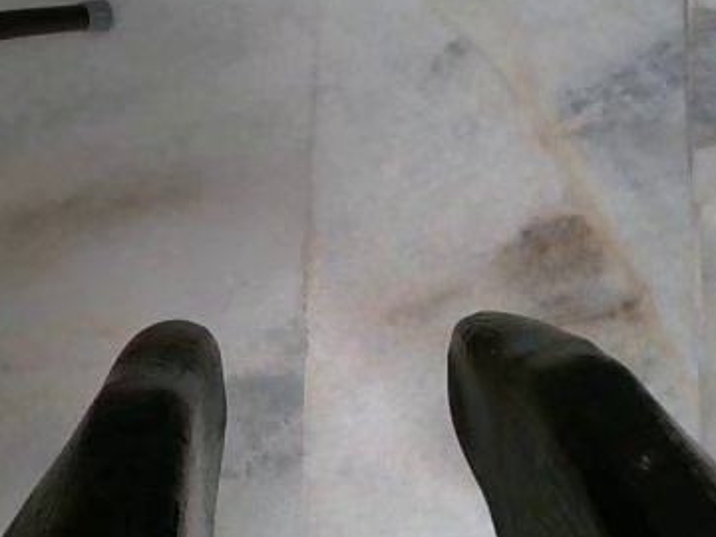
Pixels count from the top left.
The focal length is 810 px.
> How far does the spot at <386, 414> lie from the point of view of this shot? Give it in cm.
approximately 65.7 cm
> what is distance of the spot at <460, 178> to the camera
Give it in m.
approximately 0.703 m
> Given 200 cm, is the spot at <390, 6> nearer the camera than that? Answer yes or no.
yes
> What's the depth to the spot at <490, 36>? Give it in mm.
approximately 727 mm
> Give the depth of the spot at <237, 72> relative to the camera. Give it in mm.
approximately 694 mm
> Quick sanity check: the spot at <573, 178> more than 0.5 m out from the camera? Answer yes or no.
yes
